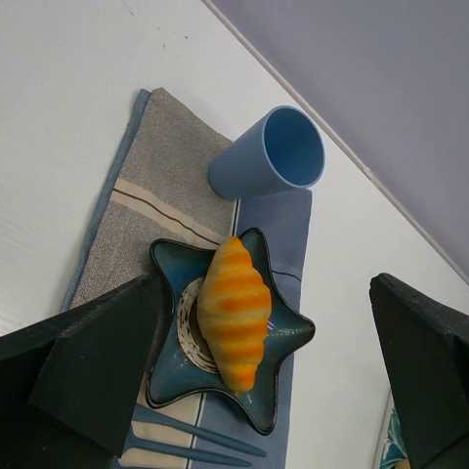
### How should I move, left or right, to get my gripper in line with the croissant located at 234,297?
left

### Do you need to move left to be aligned with the plate located at 185,370? (Y/N)
Y.

### From the fingertips, how far forward (along the gripper axis) is the croissant located at 234,297? Report lengths in cm. Leave out the unit.
10.1

### Work out how far the plate located at 185,370 is from the camera's viewpoint. Report lengths in cm. Leave out the unit.
35.8

